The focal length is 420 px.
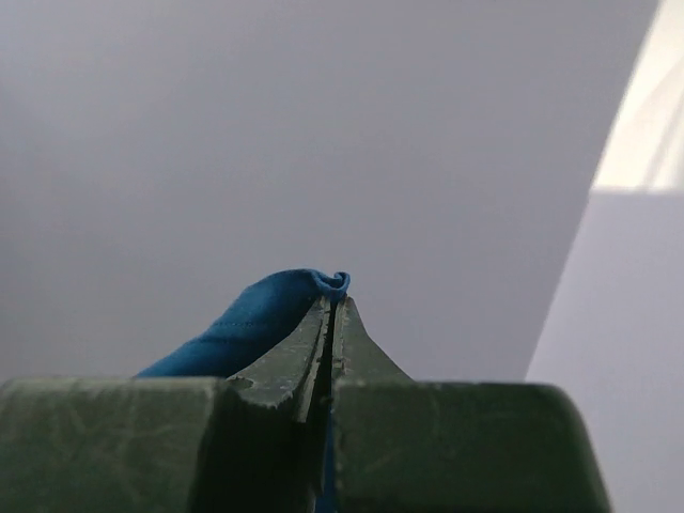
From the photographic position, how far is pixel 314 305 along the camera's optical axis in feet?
0.430

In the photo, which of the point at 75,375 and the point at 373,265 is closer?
the point at 373,265

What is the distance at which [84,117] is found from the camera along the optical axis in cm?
74.7

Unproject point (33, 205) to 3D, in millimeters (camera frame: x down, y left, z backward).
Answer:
(-93, 607, -796)

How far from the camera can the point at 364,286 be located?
74.7 cm

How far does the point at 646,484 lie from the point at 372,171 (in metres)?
0.539

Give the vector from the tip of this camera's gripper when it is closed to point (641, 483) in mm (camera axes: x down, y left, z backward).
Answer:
(219, -308, -282)

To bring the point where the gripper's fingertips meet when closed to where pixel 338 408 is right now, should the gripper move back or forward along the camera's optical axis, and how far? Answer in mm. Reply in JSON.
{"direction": "back", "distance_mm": 117}

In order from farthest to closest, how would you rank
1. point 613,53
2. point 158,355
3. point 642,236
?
point 158,355 > point 613,53 > point 642,236

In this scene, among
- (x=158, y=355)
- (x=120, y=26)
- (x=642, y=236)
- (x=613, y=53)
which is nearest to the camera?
(x=642, y=236)

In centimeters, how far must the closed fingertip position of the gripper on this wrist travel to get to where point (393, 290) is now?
60.0

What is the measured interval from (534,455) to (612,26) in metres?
0.807

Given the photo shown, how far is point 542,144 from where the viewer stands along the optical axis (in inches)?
26.51

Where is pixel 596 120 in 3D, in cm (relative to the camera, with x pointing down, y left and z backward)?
(-21.3, -39.2, -66.1)

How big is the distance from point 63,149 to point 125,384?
2.997 ft

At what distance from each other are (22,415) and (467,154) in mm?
712

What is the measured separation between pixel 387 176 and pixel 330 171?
0.096 m

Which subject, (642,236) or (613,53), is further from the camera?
(613,53)

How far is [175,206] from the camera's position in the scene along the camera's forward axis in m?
0.758

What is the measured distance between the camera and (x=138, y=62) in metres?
0.717

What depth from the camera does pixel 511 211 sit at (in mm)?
695

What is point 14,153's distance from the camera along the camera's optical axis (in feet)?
2.559

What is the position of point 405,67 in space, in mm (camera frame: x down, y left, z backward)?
(-301, -89, -674)

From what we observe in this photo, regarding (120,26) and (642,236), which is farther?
(120,26)

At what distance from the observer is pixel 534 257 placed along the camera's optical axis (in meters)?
0.704

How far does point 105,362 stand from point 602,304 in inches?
35.59

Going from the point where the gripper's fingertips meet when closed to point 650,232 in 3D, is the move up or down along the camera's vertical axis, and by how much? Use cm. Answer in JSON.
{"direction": "up", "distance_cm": 4.8}
